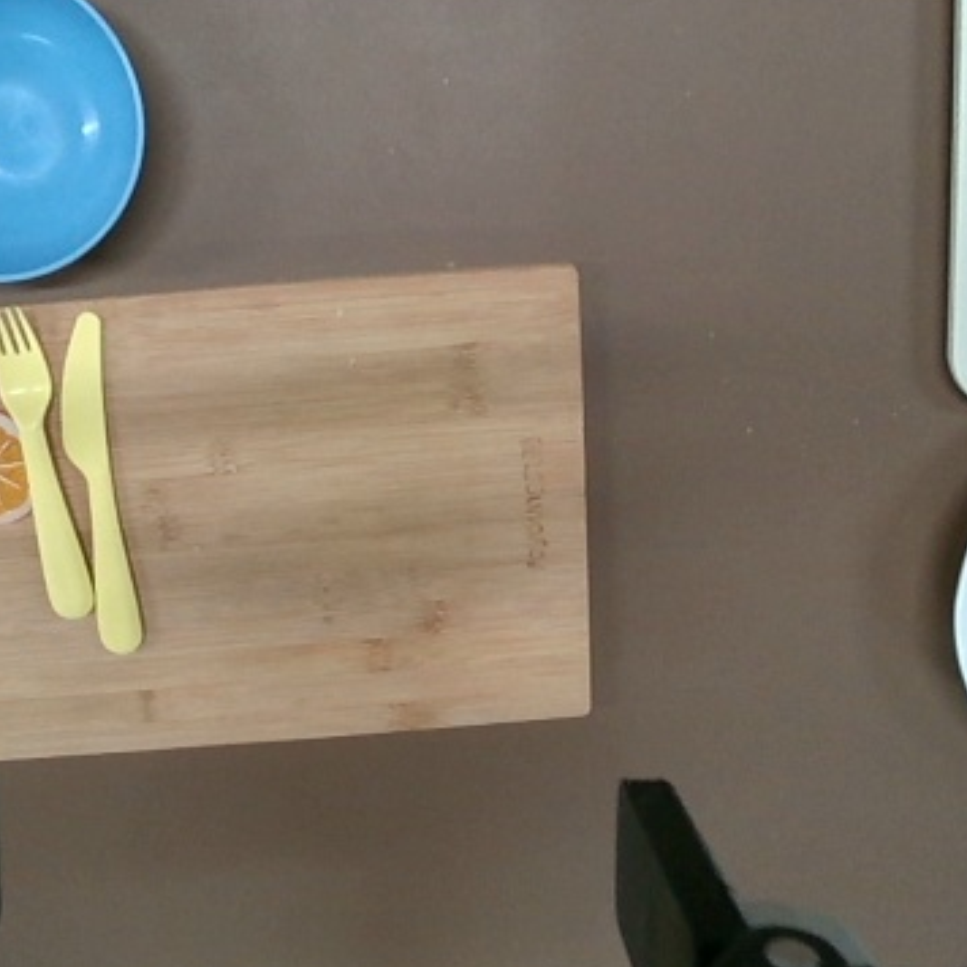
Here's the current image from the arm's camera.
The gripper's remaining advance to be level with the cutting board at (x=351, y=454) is 35.7 centimeters.
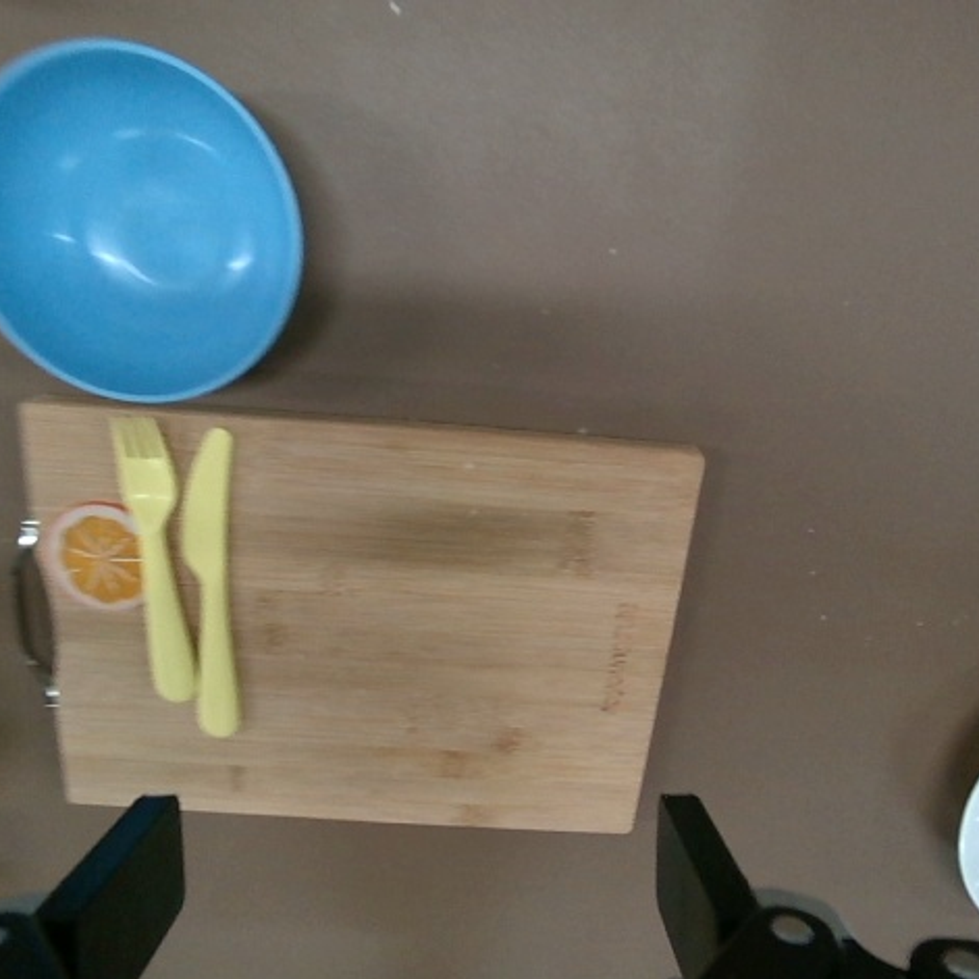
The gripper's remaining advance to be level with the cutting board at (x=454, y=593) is 25.3 centimeters.
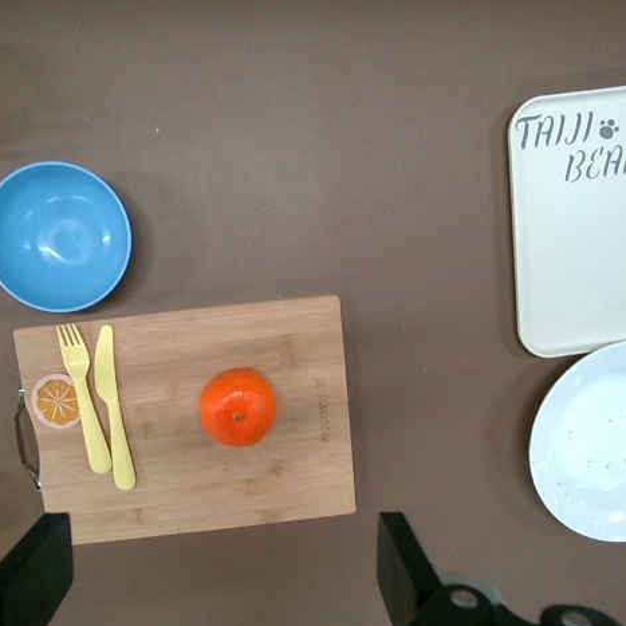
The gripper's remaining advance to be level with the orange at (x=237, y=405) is 31.0 centimeters.
